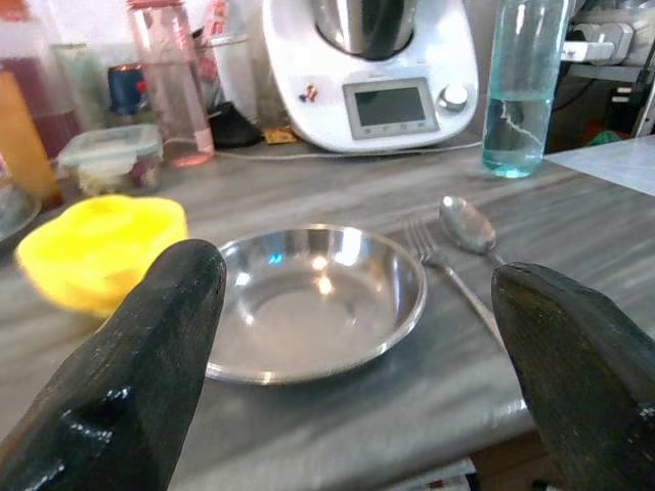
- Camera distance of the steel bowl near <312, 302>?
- roughly 0.283 metres
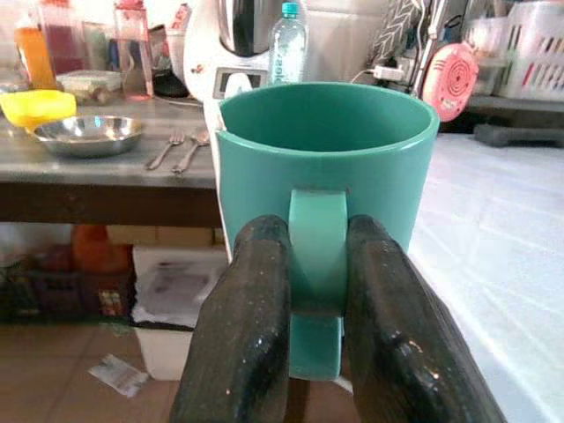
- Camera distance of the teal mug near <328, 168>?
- roughly 0.092 metres
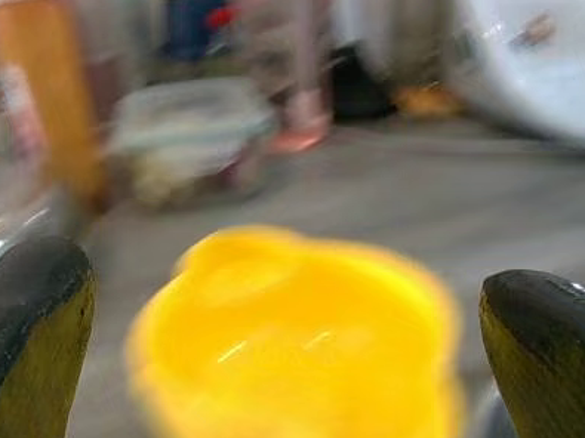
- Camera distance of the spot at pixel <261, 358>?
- roughly 0.242 metres
